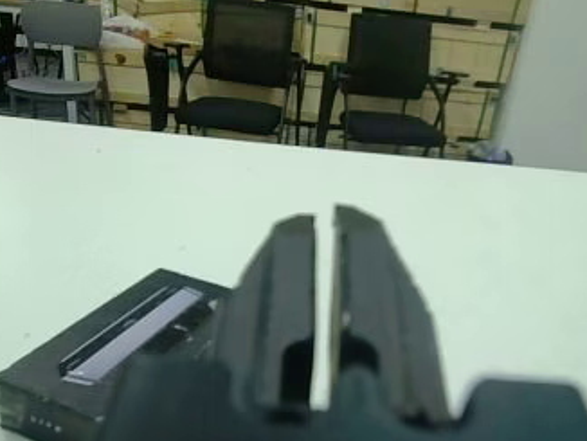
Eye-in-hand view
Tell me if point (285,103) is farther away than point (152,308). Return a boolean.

True

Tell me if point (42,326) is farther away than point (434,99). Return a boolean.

False

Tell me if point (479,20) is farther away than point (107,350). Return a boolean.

True

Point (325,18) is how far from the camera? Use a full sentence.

As far as I can tell, point (325,18) is 2.2m from the camera.

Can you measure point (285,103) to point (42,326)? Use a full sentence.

In the real scene, point (285,103) and point (42,326) are separated by 2.0m, point to point.

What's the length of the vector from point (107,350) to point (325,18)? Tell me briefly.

The distance from point (107,350) to point (325,18) is 2.2m.

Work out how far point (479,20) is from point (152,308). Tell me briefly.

Measured in 3D, the distance from point (479,20) to point (152,308) is 2.2m.

